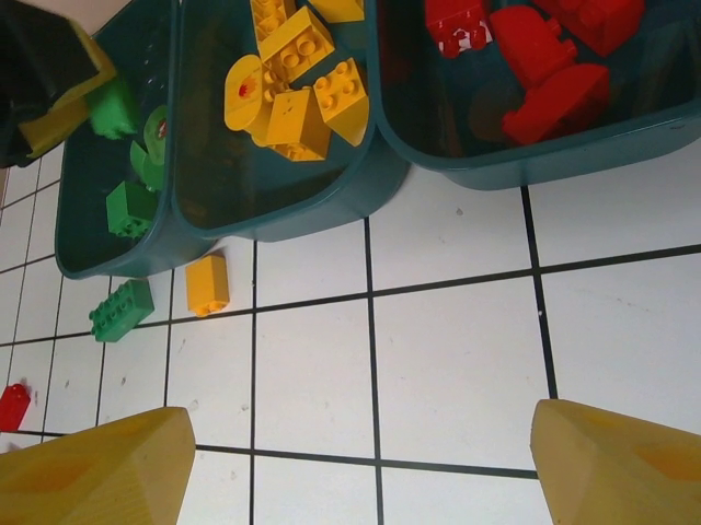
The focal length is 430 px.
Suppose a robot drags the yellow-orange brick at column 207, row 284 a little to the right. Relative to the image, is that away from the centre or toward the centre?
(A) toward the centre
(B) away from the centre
A
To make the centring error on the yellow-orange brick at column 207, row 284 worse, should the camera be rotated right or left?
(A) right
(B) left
A
